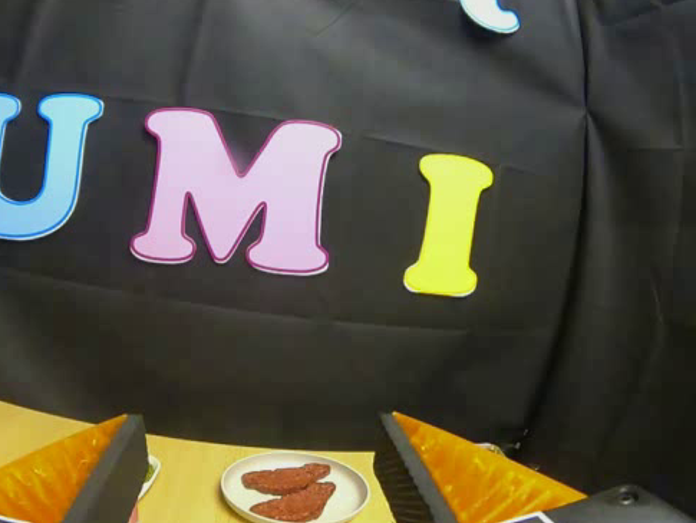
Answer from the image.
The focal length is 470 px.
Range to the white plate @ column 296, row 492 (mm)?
540 millimetres.
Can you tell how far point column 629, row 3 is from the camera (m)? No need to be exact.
0.79 metres.
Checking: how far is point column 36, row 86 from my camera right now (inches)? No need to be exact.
26 inches.
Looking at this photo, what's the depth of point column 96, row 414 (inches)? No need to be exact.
29 inches.
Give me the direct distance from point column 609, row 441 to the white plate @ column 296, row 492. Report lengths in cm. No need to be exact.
61 centimetres.
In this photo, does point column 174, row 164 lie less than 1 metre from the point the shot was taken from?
Yes.
